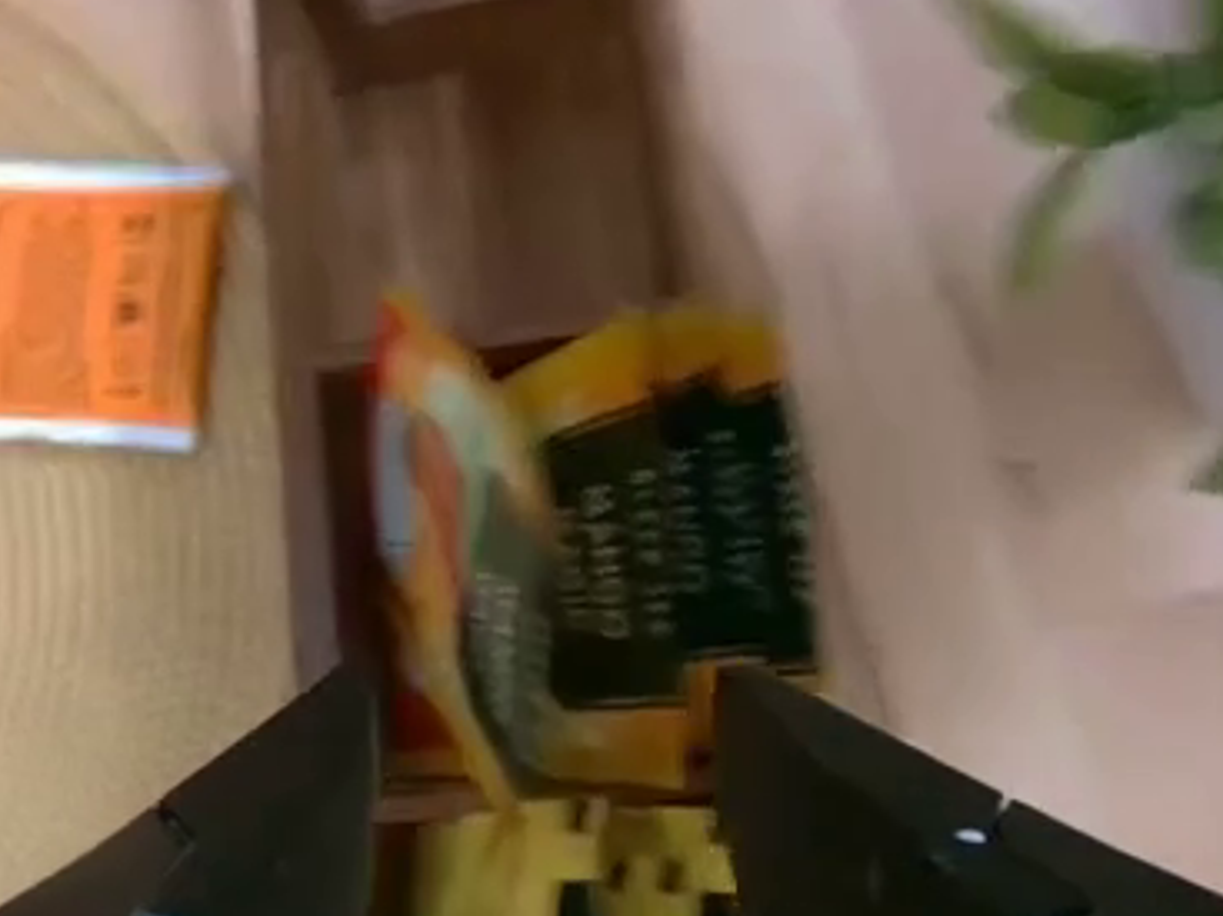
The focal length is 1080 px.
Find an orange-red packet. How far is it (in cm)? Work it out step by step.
Pixel: (38, 341)
Edge pixels: (32, 437), (48, 164)
Span in pixels = sqrt((48 - 32)**2 + (437 - 164)**2) = 273 px
Real span ~ 6.5 cm
Distance from the camera = focal length * real span / span in pixels = 1080 * 6.5 / 273 = 25.7 cm
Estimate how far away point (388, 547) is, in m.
0.182
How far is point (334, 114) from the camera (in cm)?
23.2
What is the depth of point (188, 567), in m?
0.235
